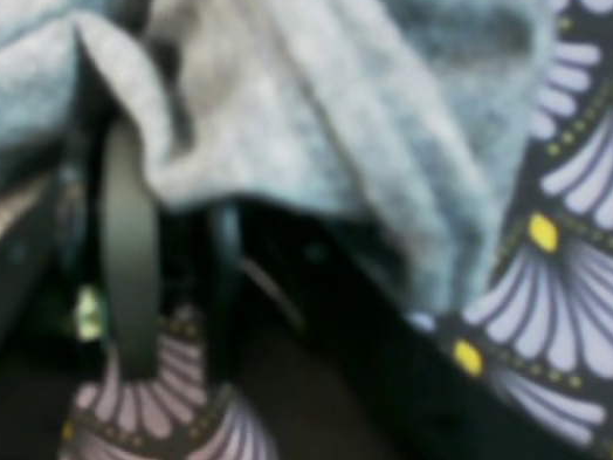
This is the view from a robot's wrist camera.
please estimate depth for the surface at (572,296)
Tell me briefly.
121 mm.
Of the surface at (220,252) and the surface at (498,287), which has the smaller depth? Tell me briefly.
The surface at (220,252), I think.
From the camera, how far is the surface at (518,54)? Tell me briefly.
Somewhere near 104 mm.
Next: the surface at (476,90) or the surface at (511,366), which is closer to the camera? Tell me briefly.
the surface at (476,90)
